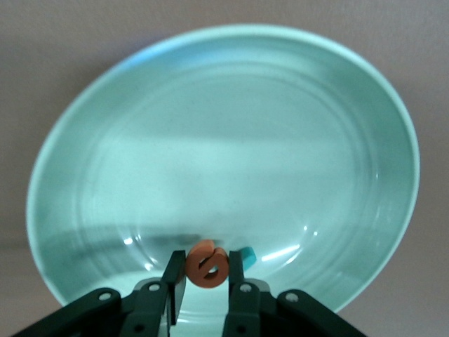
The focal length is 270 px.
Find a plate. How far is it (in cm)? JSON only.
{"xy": [224, 141], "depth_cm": 14.0}
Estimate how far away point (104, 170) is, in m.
0.131
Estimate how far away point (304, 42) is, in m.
0.111
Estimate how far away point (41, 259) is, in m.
0.127
